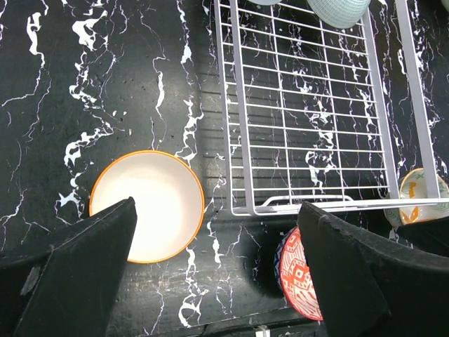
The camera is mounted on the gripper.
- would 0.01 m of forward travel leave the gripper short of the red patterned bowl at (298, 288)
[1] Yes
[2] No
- 1
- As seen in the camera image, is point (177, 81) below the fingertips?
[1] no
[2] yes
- 1
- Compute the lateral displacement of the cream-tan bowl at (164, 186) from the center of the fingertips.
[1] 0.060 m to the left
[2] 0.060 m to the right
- 1
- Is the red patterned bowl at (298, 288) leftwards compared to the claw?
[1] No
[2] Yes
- 1
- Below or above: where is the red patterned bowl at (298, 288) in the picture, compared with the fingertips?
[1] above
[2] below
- 2
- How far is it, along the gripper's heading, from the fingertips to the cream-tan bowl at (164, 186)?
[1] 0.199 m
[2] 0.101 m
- 2
